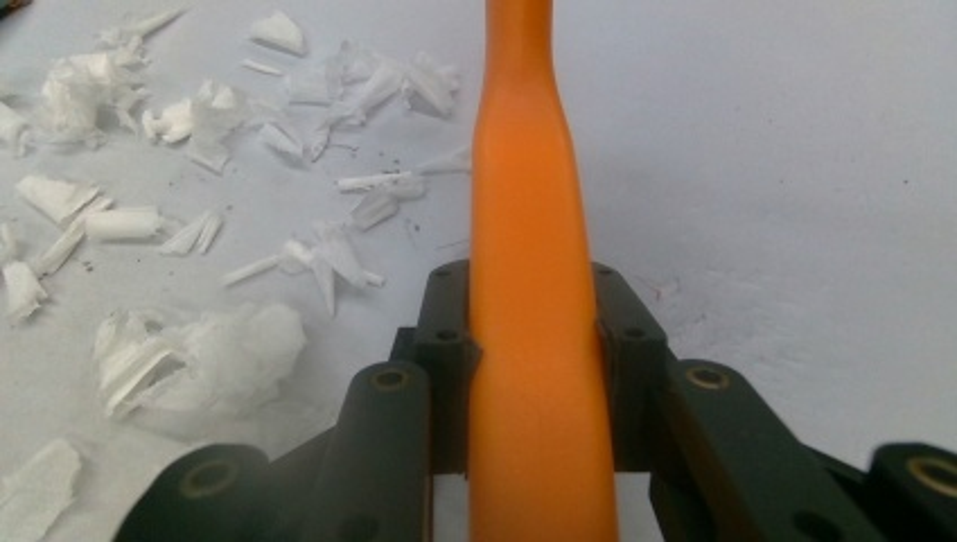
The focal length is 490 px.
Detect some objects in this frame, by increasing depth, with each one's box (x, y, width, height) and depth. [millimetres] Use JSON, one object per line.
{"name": "crumpled white tissue", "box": [95, 303, 210, 113], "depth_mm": 145}
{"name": "white paper scrap", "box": [221, 255, 59, 32], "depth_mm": 166}
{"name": "white paper scrap", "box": [314, 221, 54, 66], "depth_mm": 170}
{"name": "white paper scrap", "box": [86, 206, 77, 36], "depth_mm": 171}
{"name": "white paper scrap", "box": [196, 212, 27, 43], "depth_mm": 173}
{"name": "white paper scrap", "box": [16, 176, 83, 52], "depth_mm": 177}
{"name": "white paper scrap", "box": [350, 190, 50, 40], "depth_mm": 177}
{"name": "crumpled white tissue", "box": [142, 99, 52, 46], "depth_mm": 196}
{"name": "crumpled white tissue", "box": [187, 81, 64, 93], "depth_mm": 199}
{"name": "crumpled white tissue", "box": [41, 50, 106, 97], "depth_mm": 200}
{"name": "white paper scrap", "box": [251, 11, 56, 45], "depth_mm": 223}

